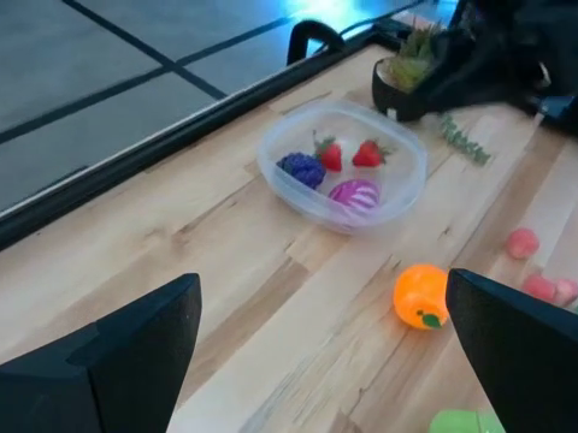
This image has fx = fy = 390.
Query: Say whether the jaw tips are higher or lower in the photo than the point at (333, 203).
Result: lower
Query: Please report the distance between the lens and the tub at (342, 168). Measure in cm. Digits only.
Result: 47.5
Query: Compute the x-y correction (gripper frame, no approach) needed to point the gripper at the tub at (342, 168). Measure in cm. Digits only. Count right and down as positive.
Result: (5.6, 4.7)
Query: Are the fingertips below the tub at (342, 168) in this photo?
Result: yes
